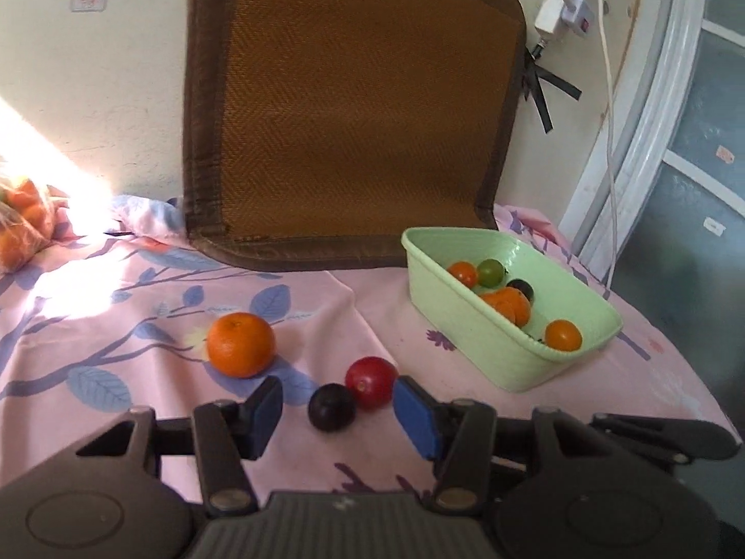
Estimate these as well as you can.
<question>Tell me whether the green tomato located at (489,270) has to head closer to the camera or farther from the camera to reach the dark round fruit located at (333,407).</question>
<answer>Closer.</answer>
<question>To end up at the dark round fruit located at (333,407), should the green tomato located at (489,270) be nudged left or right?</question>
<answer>Left.</answer>
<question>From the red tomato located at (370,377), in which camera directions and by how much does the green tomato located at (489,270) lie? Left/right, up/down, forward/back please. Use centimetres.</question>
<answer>Right by 12.9 centimetres / up by 6.8 centimetres / forward by 15.8 centimetres.</answer>
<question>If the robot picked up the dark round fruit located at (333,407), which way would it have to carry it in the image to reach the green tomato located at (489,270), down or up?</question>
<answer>Up.</answer>
